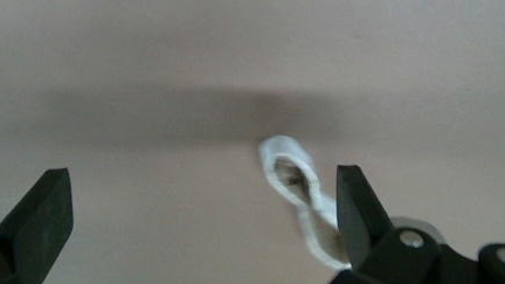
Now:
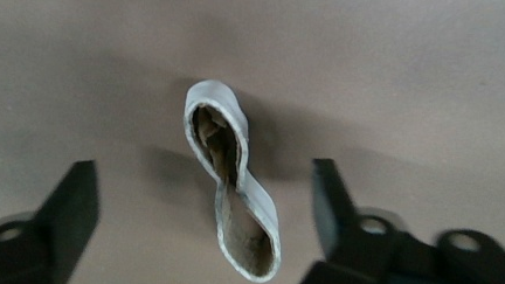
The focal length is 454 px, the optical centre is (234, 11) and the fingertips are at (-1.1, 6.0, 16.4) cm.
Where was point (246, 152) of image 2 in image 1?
[316, 181]
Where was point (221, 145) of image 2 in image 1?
[298, 179]
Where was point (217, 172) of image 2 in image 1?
[300, 199]
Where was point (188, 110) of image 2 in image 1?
[268, 161]
